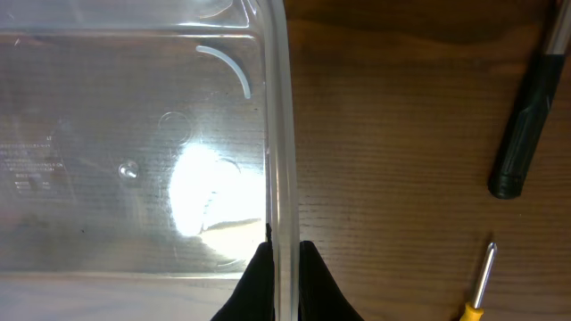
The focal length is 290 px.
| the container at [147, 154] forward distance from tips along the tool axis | 0.090m. |
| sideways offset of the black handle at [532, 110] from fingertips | 0.136m right. |
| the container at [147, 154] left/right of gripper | Left. |
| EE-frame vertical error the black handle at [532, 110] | 0.030m up. |
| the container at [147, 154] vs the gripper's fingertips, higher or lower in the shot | Higher. |
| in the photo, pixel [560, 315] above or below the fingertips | Below. |
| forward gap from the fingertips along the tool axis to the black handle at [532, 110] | 0.084m. |
